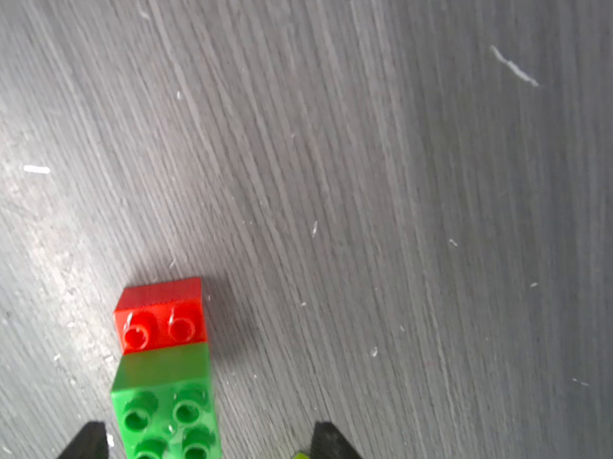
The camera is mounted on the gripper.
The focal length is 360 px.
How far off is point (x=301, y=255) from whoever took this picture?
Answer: 0.146 m
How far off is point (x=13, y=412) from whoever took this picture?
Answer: 0.129 m
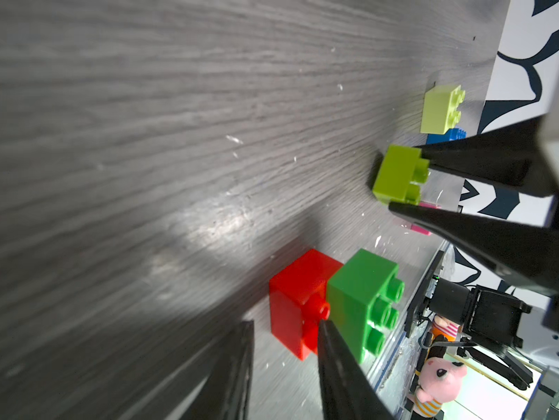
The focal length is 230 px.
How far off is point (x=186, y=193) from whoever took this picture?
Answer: 0.065 m
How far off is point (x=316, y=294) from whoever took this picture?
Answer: 0.096 m
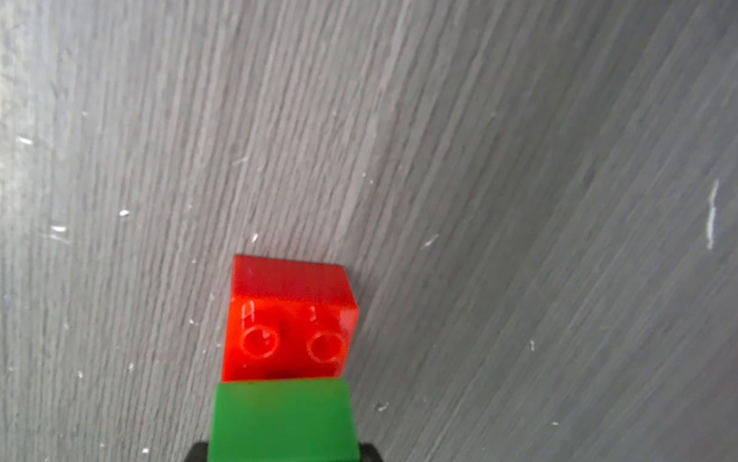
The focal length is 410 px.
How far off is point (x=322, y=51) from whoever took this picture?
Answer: 0.092 m
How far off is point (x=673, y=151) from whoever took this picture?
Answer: 0.128 m
